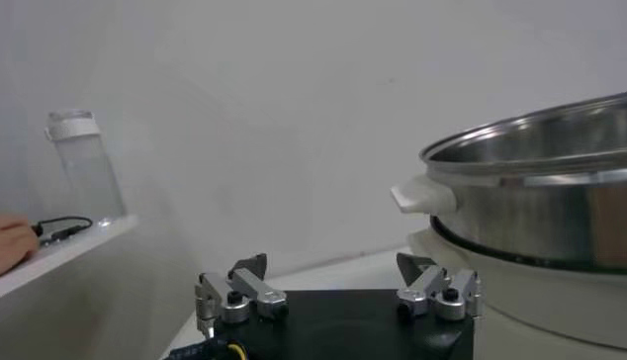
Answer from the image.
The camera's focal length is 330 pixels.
Q: What's the camera's distance to the cream side handle at (423, 195) (millimetres)? A rough figure will do. Leave out the unit.
A: 279
Q: What's the camera's distance to point (488, 194) (millimetres)? A rough figure will do. Leave out the unit.
A: 233
Q: What's the camera's distance to point (242, 135) (millimetres)? A rough figure will do. Leave out the unit.
A: 641
Q: What's the camera's distance to point (32, 305) (millimetres)? A rough figure will do. Leave out the unit.
A: 728
